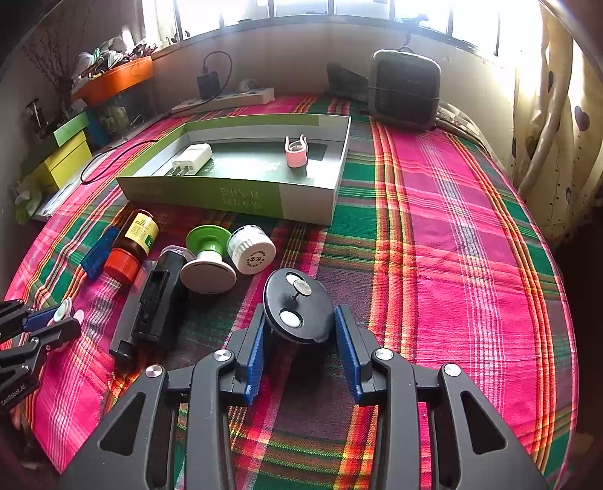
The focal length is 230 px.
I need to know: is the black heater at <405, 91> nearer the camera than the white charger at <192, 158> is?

no

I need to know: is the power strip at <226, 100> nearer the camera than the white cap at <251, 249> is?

no

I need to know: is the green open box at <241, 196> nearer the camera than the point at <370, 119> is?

yes

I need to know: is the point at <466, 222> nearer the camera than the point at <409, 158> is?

yes

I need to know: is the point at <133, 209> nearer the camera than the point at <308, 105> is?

yes

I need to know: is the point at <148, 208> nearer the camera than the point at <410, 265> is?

no

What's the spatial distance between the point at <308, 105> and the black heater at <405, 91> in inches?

8.0in

